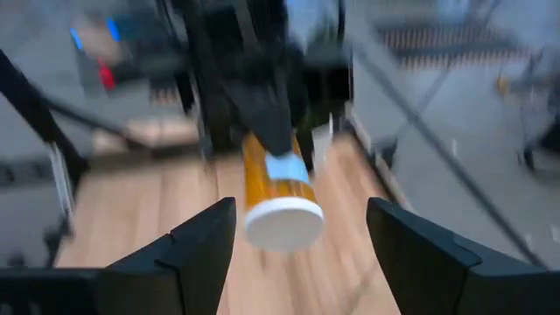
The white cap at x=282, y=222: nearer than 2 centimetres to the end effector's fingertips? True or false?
False
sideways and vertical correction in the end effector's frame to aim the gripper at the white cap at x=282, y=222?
Left 0.8 centimetres / down 2.9 centimetres
